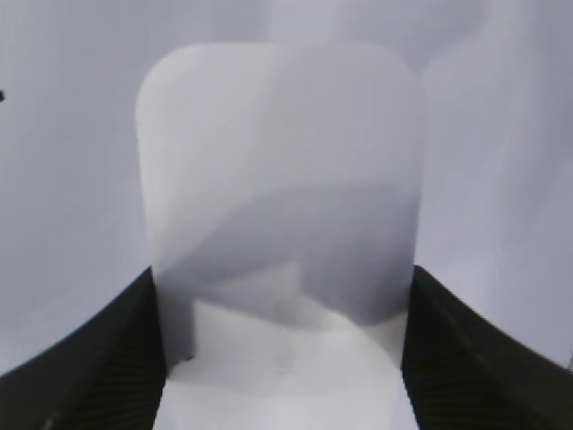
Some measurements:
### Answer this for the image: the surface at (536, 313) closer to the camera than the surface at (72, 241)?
no

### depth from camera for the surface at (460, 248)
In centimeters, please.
23.9 centimeters

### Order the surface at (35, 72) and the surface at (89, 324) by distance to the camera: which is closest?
the surface at (89, 324)

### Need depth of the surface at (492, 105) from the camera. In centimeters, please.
22.8 centimeters

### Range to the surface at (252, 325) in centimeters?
10.6 centimeters

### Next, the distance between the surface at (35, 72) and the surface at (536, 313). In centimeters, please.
28.5 centimeters

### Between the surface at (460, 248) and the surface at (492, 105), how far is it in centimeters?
7.7 centimeters

